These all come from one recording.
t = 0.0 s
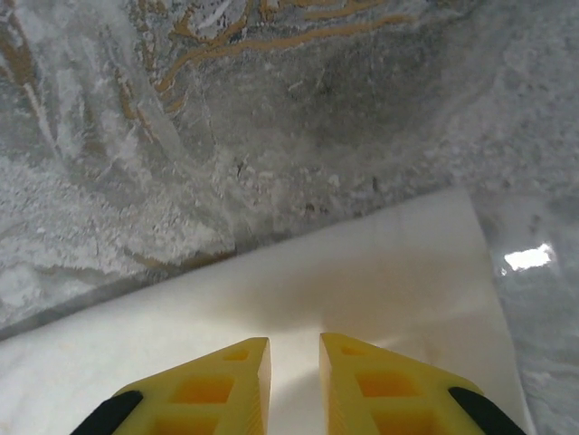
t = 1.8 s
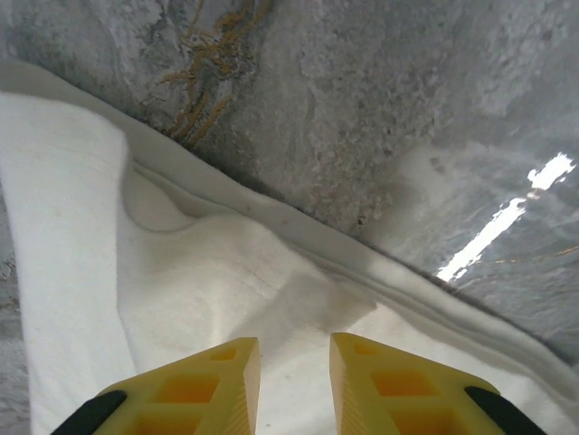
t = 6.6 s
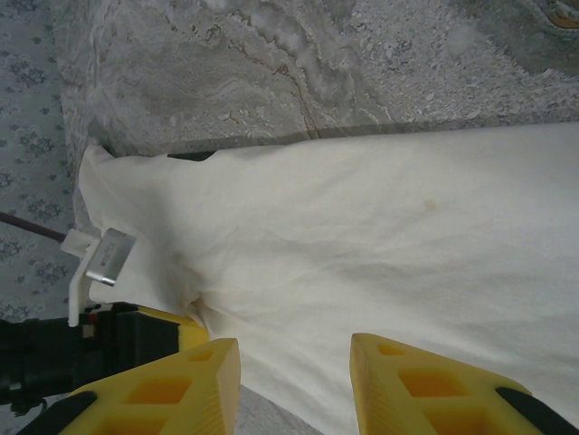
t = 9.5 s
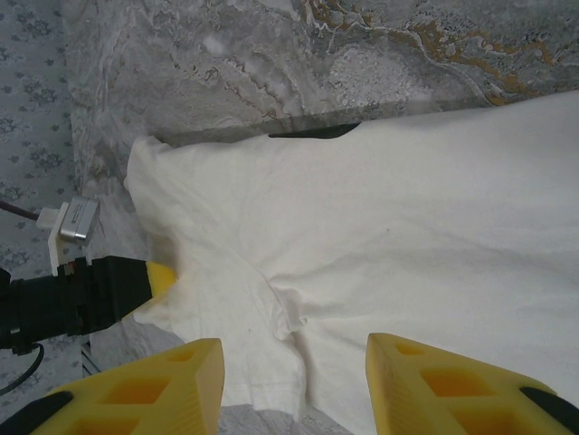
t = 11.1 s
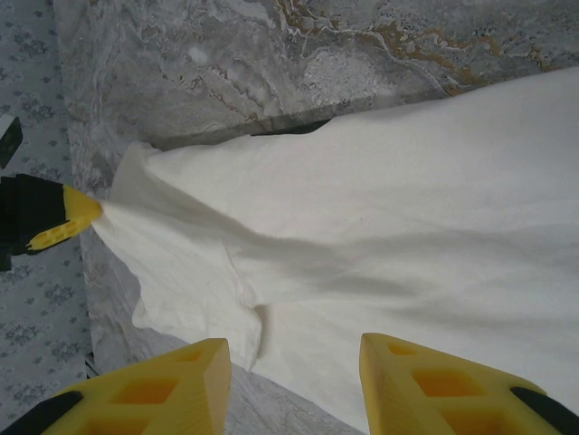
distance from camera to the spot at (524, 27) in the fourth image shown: 0.150 m
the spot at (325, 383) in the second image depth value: 0.134 m
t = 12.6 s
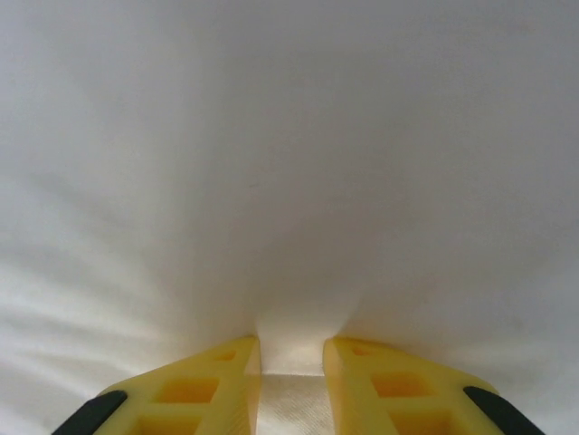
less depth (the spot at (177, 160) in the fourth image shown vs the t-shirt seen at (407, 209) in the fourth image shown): the t-shirt seen at (407, 209) in the fourth image shown
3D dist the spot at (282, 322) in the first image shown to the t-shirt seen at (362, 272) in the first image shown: 0.029 m
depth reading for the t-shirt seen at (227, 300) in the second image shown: 0.115 m
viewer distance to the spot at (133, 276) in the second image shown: 0.114 m
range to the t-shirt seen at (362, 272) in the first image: 0.095 m
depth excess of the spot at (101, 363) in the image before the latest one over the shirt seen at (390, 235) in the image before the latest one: 0.438 m
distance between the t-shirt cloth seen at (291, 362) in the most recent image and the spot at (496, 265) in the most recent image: 0.055 m
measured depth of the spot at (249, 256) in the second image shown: 0.109 m
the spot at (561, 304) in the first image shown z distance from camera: 0.091 m
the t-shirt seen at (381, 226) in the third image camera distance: 0.198 m
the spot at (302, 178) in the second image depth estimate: 0.102 m
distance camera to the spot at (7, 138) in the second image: 0.105 m
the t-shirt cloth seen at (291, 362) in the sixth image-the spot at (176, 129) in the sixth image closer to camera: the spot at (176, 129) in the sixth image
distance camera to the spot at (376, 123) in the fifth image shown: 0.201 m
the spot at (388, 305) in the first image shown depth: 0.095 m
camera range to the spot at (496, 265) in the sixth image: 0.076 m
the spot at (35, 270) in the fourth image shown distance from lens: 0.638 m
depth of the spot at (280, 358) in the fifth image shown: 0.283 m
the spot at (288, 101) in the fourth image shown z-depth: 0.249 m
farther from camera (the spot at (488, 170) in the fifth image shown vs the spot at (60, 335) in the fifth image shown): the spot at (60, 335) in the fifth image shown
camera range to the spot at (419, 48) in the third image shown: 0.172 m
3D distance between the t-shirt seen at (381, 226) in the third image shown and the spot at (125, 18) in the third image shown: 0.370 m
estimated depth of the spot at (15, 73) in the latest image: 0.071 m
